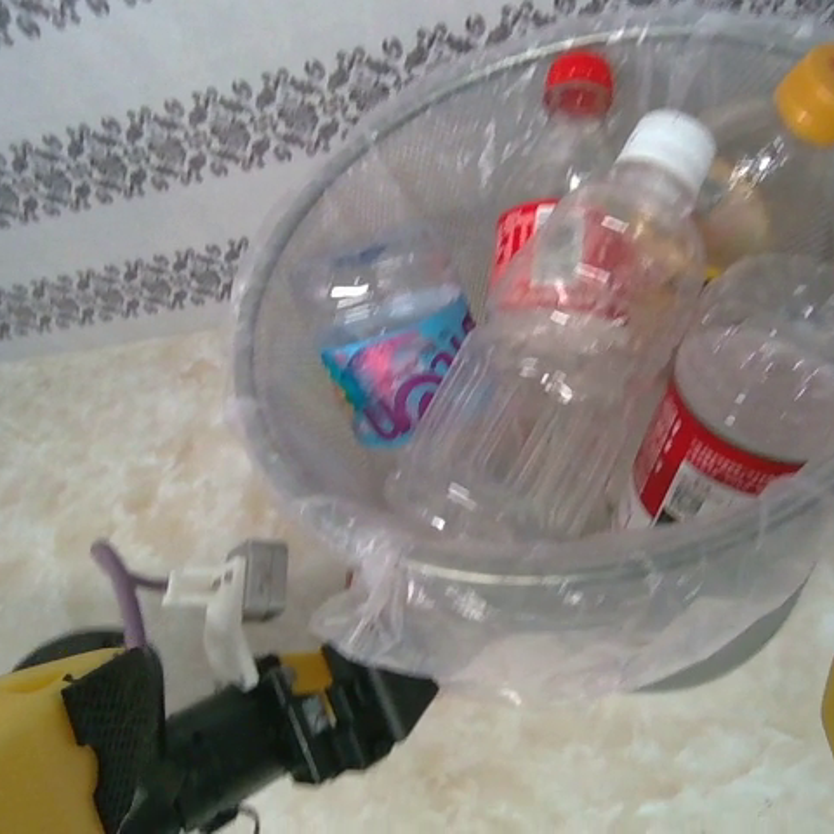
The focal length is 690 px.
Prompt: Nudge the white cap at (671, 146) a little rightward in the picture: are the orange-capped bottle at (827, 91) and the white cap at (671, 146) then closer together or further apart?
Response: closer together

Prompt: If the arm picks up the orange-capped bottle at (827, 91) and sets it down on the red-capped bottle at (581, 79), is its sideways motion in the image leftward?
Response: yes

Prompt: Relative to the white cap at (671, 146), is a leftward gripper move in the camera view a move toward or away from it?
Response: away from

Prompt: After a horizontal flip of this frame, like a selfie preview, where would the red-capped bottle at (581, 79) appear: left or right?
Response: left

